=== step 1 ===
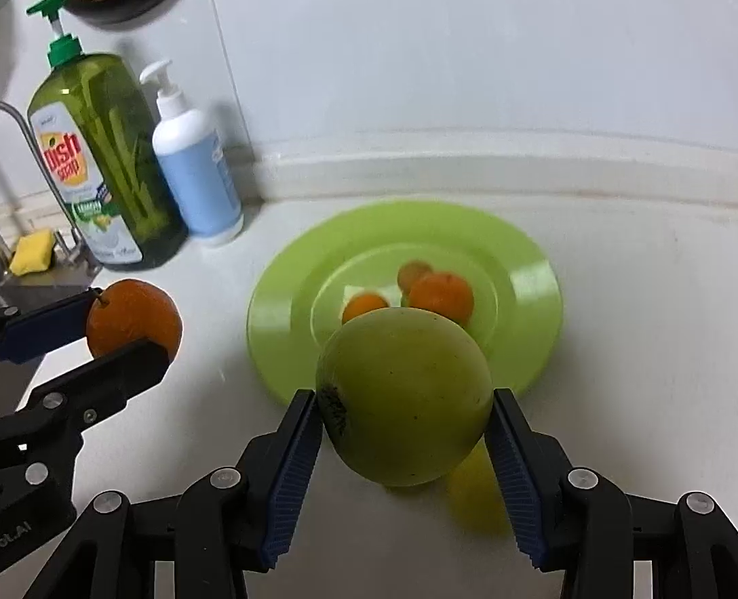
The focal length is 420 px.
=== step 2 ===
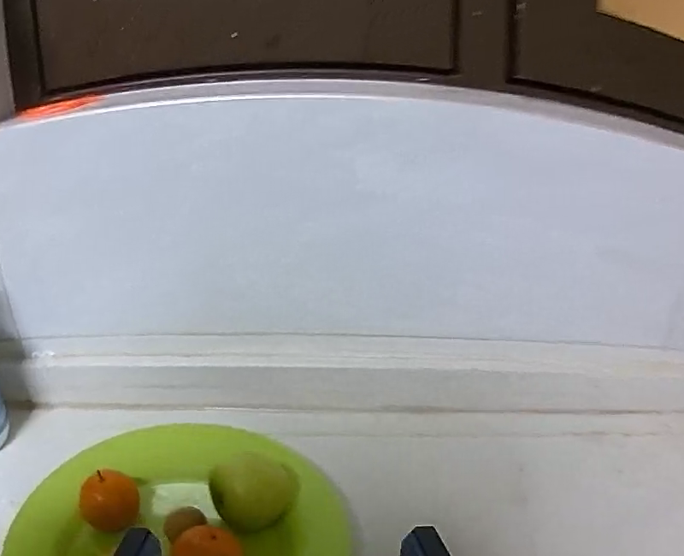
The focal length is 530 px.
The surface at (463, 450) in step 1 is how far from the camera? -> 9.9 cm.
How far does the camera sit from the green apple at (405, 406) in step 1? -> 9.2 cm.
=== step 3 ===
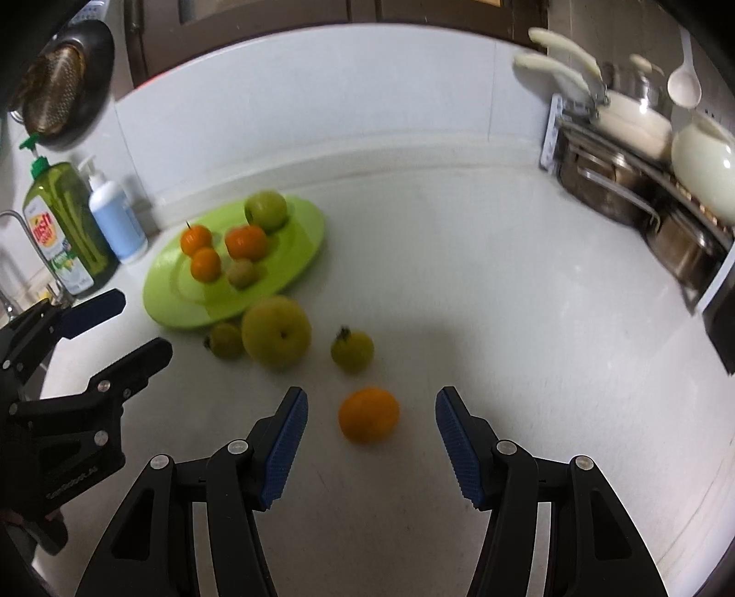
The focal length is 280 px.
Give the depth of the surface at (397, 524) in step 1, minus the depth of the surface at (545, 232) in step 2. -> -18.8 cm.
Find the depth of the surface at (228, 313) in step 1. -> 33.0 cm.
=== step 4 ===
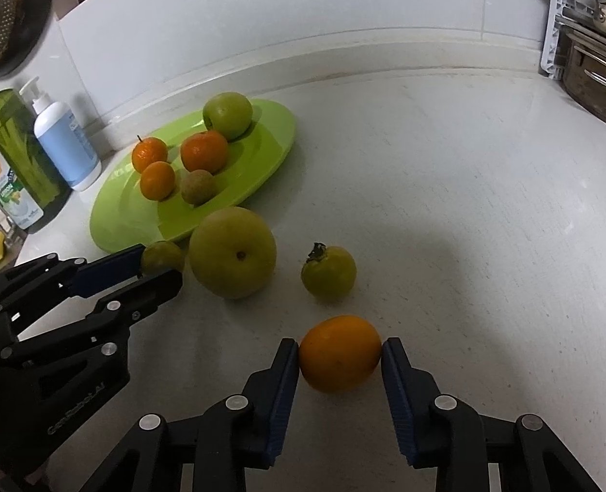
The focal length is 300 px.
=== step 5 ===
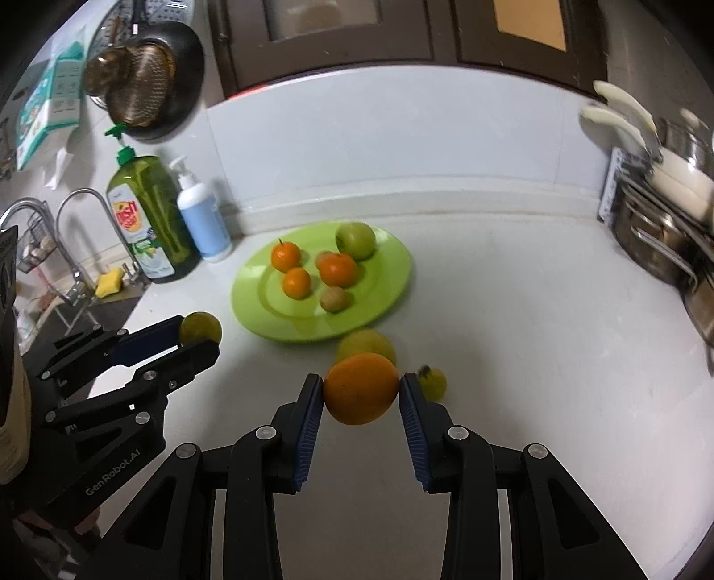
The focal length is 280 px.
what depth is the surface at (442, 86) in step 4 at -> 30.6 cm.
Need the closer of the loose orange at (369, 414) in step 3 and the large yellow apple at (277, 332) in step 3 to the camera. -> The loose orange.
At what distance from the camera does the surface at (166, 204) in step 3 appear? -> 34.0 cm.
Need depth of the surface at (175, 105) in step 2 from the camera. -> 33.7 cm.
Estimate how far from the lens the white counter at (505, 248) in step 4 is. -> 15.5 cm.
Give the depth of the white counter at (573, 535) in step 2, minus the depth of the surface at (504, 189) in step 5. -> -8.0 cm.
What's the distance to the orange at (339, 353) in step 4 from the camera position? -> 10.5 cm.
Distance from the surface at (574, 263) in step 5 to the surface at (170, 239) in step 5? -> 62.3 cm.
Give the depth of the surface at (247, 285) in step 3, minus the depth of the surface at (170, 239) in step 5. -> -11.4 cm.
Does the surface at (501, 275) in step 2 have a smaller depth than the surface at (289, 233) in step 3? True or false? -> False.
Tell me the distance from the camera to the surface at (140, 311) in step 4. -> 13.0 cm.
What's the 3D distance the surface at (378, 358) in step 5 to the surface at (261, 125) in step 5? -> 40.9 cm.
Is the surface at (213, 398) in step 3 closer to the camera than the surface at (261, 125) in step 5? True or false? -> True.
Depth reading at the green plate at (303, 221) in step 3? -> 29.3 cm.
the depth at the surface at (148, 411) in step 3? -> 17.3 cm.
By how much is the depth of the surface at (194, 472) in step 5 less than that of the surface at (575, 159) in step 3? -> 26.8 cm.
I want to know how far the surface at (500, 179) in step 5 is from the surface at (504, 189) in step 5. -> 2.1 cm.
